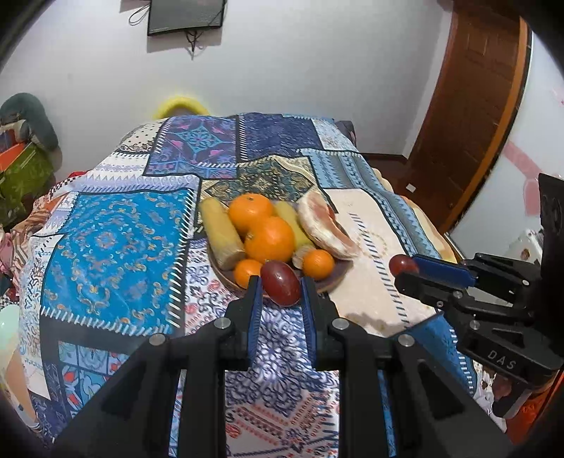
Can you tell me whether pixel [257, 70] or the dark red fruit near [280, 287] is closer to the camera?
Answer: The dark red fruit near [280, 287].
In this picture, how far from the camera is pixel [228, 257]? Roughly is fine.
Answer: Around 22cm.
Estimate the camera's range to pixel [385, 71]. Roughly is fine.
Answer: Around 120cm.
